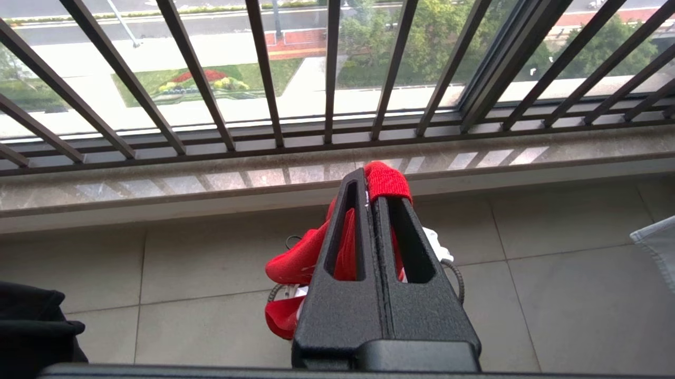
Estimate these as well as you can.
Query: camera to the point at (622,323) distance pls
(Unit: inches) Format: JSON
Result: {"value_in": 48.2}
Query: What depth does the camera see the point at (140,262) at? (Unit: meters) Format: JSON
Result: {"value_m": 1.145}
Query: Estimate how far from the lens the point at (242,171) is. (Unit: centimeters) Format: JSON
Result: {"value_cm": 102.0}
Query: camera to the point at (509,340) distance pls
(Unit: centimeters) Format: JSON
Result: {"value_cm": 116.2}
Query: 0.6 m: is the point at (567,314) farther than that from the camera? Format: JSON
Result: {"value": true}
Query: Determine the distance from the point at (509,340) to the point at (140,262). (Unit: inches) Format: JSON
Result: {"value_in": 49.8}
